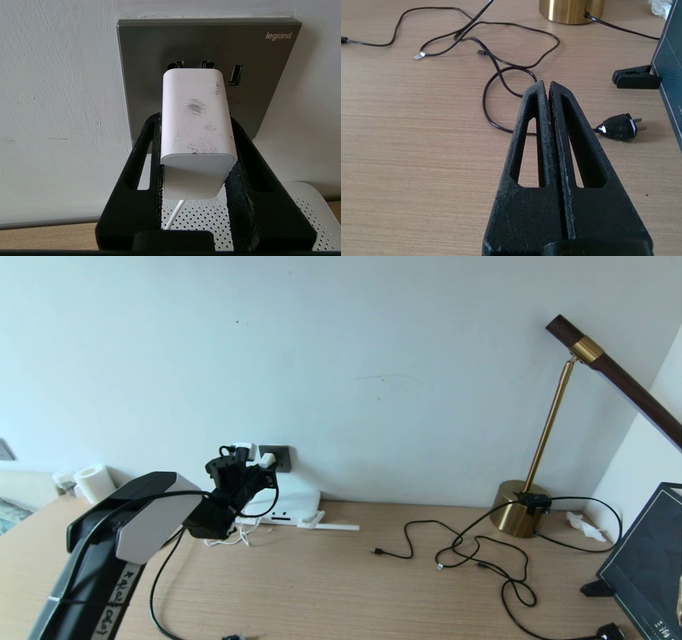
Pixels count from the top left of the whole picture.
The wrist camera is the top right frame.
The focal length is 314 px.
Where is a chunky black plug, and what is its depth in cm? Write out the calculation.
Position in the image: (621, 127)
Edges: (616, 115), (623, 140)
Span in pixels = sqrt((623 - 616)**2 + (140 - 115)**2) = 26 px
Physical span ~ 3.1 cm
Depth = focal length * physical span / span in pixels = 314 * 3.1 / 26 = 37.4 cm
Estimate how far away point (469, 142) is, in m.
0.372
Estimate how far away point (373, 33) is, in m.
0.538
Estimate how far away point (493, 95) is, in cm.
42.8
